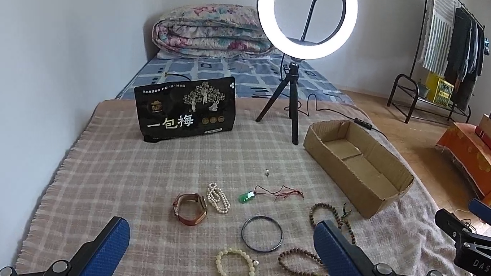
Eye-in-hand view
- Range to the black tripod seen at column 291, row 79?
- 51.0 centimeters
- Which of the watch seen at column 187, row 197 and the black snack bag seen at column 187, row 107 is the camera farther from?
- the black snack bag
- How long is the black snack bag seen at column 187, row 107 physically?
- 23.3 centimeters
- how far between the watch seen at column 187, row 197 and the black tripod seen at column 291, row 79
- 37.4 centimeters
